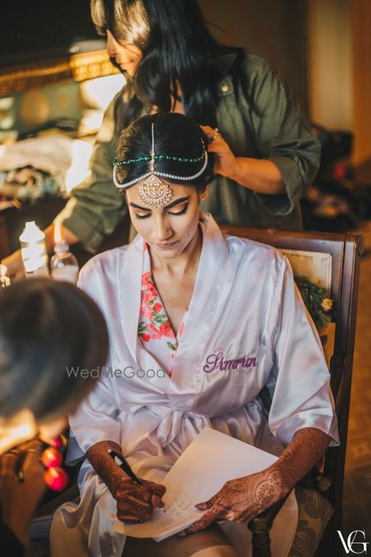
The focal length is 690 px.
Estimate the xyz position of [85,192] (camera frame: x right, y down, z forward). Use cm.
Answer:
(-32, -27, 221)

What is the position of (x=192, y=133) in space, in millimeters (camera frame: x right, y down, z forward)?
(16, -336, 1596)

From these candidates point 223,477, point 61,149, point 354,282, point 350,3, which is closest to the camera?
point 223,477

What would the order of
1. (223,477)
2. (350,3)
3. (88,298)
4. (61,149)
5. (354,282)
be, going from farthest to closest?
(350,3)
(61,149)
(354,282)
(223,477)
(88,298)

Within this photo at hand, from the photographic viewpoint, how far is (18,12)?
6.54 ft

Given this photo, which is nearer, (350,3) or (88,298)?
(88,298)

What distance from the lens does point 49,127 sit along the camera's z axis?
2.96 metres

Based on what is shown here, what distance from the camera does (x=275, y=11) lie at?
4.79 m

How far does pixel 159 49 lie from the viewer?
1896mm

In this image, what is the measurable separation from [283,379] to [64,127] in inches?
69.1

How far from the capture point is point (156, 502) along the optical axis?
4.73 ft

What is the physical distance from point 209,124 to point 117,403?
2.85 feet

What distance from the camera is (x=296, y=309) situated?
1.68 metres

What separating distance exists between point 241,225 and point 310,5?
12.2 feet

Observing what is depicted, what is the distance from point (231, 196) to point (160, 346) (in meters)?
0.61

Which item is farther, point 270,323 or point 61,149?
point 61,149

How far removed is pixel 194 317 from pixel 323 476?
52 cm

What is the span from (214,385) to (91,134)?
163 centimetres

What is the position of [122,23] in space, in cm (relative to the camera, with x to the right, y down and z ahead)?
(-17, -70, 188)

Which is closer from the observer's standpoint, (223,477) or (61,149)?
(223,477)

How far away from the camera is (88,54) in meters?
2.52

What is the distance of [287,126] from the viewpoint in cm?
208

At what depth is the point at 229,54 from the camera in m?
2.03
